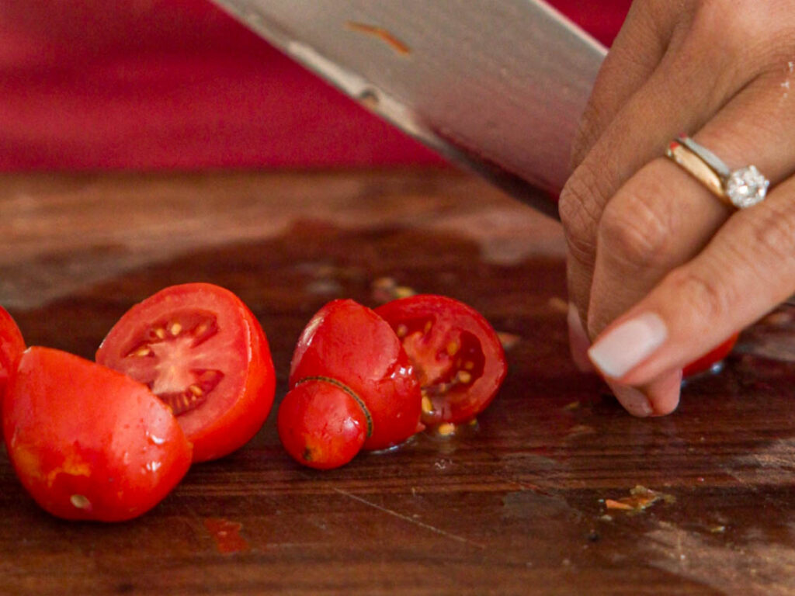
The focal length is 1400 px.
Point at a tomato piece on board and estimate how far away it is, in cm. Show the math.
Location: (198, 362)
Edge pixels: (140, 302), (258, 429)
Apparent size = sqrt((258 - 140)^2 + (429 - 302)^2) = 173 px
Physical size ≈ 3.5 cm
Depth = focal length * physical size / apparent size = 1400 * 3.5 / 173 = 28.3 cm
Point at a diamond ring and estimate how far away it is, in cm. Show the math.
Location: (719, 174)
Edge pixels: (668, 145), (763, 199)
Apparent size = sqrt((763 - 668)^2 + (199 - 145)^2) = 109 px
Physical size ≈ 2.0 cm
Depth = focal length * physical size / apparent size = 1400 * 2.0 / 109 = 25.7 cm
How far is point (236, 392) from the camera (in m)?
0.275
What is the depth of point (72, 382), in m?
0.255
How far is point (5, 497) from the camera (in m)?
0.271
